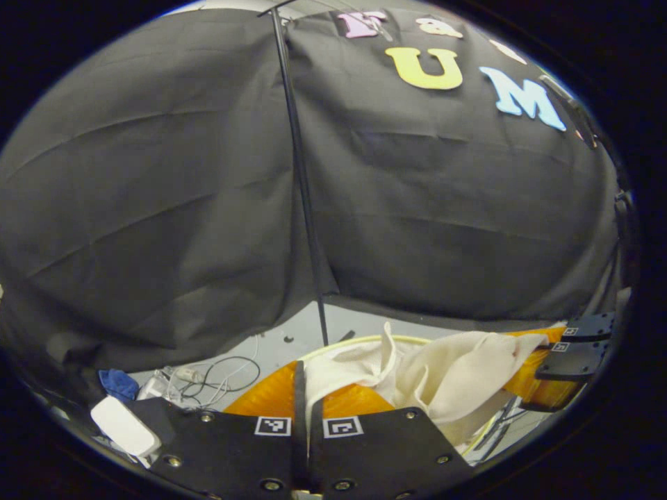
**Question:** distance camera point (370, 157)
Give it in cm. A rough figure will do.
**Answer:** 72 cm

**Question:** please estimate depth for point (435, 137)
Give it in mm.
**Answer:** 601 mm

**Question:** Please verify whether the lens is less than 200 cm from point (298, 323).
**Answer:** yes

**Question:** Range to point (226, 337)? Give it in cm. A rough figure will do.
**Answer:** 78 cm

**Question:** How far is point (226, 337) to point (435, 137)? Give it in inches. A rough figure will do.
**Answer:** 46 in

